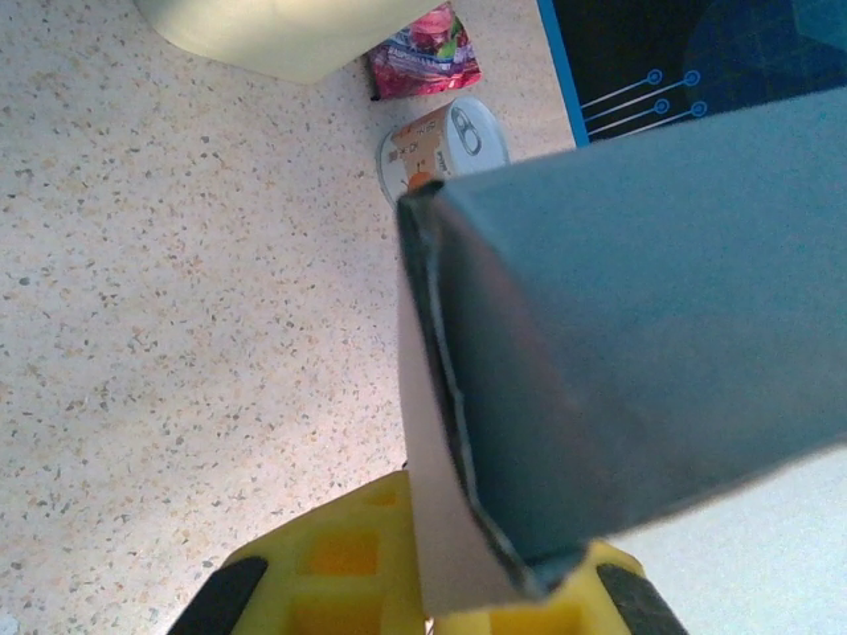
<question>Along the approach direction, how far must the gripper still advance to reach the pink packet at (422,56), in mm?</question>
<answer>354</answer>
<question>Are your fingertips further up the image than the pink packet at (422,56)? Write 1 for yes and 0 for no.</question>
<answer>0</answer>
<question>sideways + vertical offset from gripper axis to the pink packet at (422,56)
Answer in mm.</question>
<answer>left by 8 / up by 72</answer>
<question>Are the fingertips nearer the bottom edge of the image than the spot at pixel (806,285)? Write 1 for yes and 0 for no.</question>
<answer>1</answer>
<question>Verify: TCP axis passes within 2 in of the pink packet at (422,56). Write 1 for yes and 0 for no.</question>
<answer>0</answer>
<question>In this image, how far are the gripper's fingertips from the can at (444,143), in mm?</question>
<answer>271</answer>
